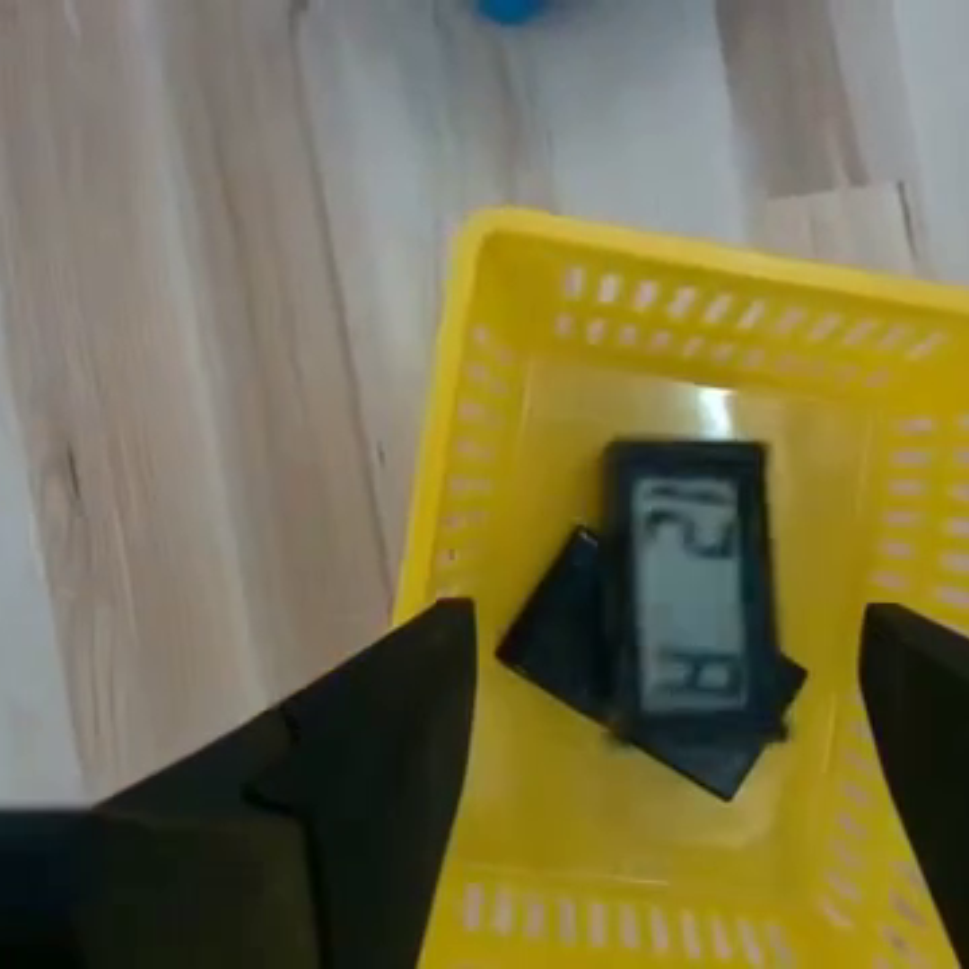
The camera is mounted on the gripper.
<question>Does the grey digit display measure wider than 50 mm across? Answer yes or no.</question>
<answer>No.</answer>
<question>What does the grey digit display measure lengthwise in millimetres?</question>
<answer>48 mm.</answer>
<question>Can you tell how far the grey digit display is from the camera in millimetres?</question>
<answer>178 mm.</answer>
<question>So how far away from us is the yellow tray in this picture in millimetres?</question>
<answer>185 mm.</answer>
